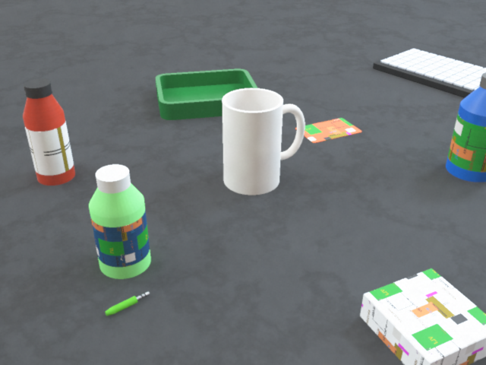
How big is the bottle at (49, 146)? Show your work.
Actual size ≈ 13.0 cm
Edge pixels: (36, 79), (57, 184)
Apparent size = √((57 − 36)² + (184 − 79)²) = 107 px
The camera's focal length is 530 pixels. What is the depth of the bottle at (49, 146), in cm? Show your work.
Distance = focal length × actual size ÷ apparent size = 530 × 13.0 ÷ 107 = 64.4 cm
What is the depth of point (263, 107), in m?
0.661
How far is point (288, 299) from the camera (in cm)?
50.0
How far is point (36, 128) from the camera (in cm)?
62.8
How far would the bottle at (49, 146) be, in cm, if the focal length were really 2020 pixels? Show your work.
Distance = focal length × actual size ÷ apparent size = 2020 × 13.0 ÷ 107 = 245.4 cm
